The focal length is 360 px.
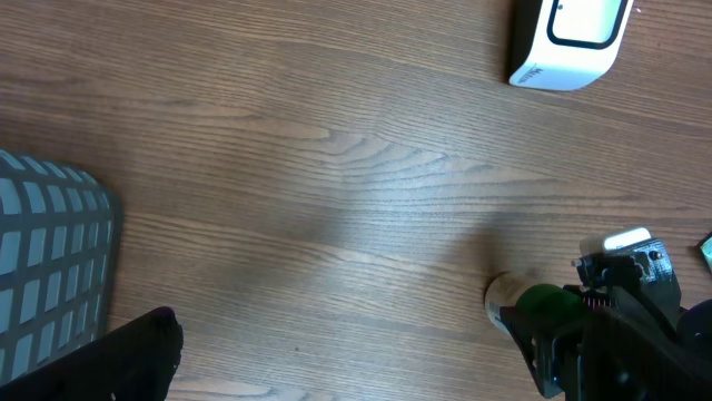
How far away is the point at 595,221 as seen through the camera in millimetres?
420

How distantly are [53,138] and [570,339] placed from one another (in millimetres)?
498

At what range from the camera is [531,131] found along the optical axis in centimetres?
41.1

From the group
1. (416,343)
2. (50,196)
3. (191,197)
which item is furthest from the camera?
(416,343)

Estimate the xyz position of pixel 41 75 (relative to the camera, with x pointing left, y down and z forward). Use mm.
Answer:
(319, -127, 361)

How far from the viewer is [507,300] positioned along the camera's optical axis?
354mm

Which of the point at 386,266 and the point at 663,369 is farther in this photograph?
the point at 386,266

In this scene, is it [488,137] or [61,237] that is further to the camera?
[488,137]

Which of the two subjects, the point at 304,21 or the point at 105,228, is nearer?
the point at 105,228

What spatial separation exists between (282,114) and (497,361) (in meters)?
0.367

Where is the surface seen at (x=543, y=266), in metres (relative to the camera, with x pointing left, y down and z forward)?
(-0.214, 0.075, 0.414)

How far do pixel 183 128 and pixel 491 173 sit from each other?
33.7 cm

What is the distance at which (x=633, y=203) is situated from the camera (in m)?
0.424

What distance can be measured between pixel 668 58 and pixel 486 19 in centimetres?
22.8

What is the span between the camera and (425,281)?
0.401m

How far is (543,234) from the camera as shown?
16.29 inches

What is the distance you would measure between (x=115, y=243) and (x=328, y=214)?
21.2 centimetres

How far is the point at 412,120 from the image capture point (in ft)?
1.305

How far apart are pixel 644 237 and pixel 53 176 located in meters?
0.427

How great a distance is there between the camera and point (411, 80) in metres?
0.397

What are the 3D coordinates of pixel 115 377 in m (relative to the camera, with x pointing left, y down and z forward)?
(0.048, 0.035, 0.071)

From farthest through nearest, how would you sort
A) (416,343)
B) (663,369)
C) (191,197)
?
1. (416,343)
2. (191,197)
3. (663,369)

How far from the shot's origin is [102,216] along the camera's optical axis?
0.312 meters
